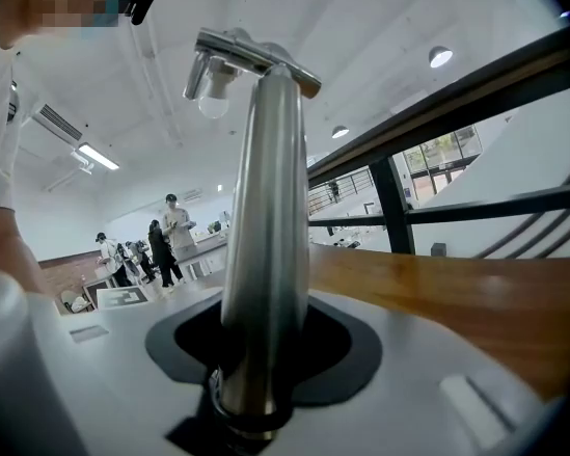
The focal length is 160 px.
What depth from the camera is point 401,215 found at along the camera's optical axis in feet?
1.163

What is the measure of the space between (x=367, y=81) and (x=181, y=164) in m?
5.833

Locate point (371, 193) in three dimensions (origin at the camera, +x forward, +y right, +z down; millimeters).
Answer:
(5924, 3508, -1324)

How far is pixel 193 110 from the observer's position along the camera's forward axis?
8.072 feet

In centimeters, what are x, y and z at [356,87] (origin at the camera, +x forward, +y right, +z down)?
(341.5, 222.5, -402.0)

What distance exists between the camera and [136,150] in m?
2.542

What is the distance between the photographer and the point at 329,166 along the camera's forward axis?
0.485 metres

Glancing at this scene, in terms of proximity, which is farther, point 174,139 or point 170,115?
point 174,139

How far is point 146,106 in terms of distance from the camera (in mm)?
1702

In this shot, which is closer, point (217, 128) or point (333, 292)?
point (333, 292)

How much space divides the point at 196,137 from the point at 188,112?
1074 mm

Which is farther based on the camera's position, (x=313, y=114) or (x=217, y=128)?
(x=313, y=114)

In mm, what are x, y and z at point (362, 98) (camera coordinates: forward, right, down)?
(3922, 2665, -4136)

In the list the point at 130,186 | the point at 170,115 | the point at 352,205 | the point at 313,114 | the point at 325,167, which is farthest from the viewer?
the point at 352,205

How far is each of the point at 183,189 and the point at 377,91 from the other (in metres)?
6.744

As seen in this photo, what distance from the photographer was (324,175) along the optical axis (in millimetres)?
528

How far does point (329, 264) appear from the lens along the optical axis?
1.396 feet

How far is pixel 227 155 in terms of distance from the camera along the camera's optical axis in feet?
13.330

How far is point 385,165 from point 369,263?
23.8 cm

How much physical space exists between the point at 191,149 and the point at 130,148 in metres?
1.612

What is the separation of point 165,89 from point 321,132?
4.646m

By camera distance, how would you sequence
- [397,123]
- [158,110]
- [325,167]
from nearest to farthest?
[397,123] → [325,167] → [158,110]

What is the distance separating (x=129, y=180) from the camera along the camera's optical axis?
298.2cm
